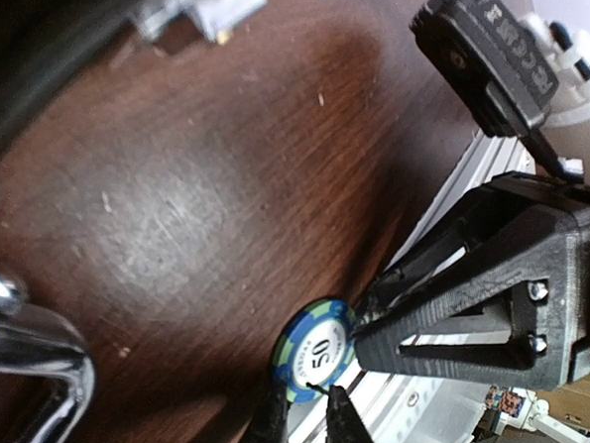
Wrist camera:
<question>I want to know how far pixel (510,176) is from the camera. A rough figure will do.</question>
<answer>5in</answer>
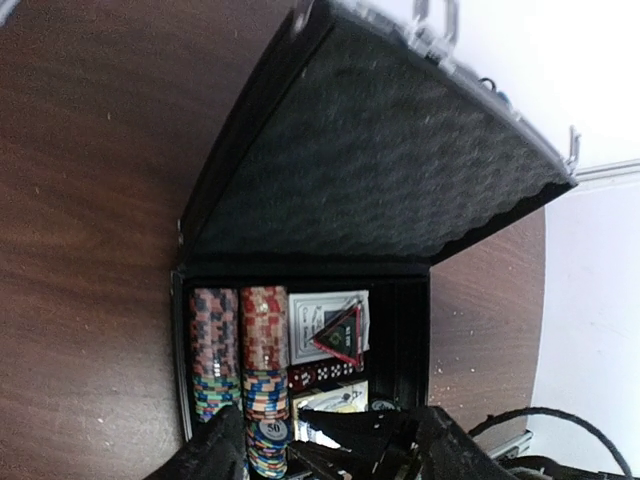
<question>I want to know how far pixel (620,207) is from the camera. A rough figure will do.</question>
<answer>26in</answer>
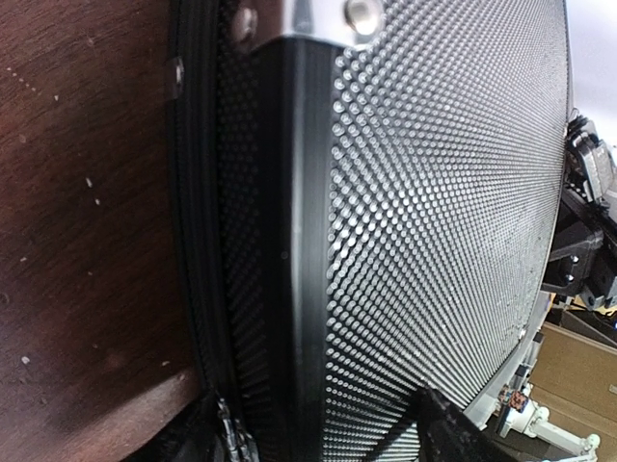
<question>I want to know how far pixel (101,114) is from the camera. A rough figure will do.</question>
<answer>3in</answer>
